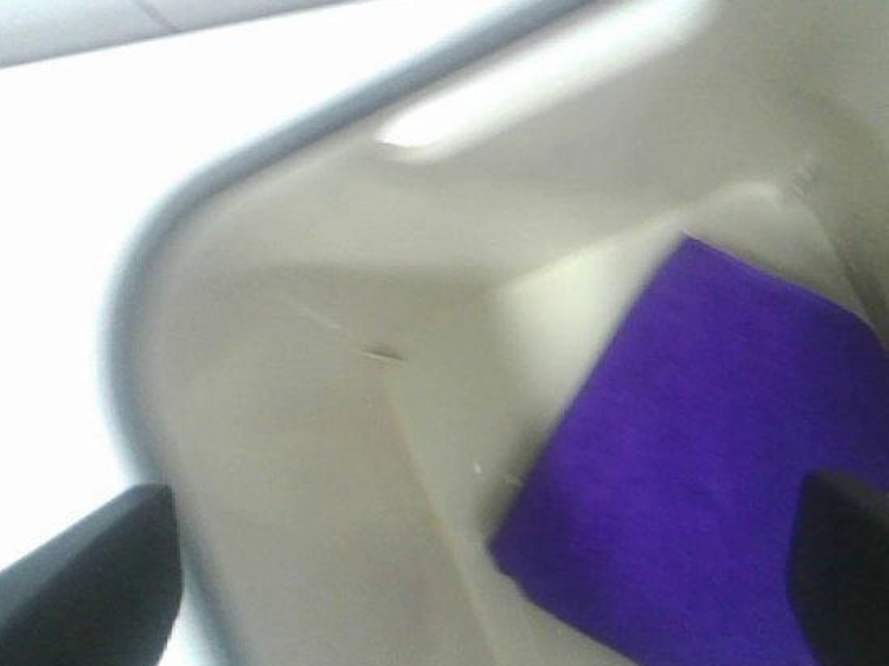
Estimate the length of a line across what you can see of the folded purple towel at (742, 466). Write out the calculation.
Physical size ≈ 16.8 cm
Opposite edges: (630, 659), (836, 306)
Apparent size = √((836 − 630)² + (659 − 306)²) = 409 px
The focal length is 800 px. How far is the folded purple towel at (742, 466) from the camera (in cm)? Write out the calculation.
Distance from the camera = focal length × physical size / apparent size = 800 × 16.8 / 409 = 32.9 cm
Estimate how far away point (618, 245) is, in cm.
35.3
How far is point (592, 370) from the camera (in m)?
0.348
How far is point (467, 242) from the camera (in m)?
0.278
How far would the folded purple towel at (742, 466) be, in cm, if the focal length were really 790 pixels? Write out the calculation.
Distance from the camera = focal length × physical size / apparent size = 790 × 16.8 / 409 = 32.4 cm
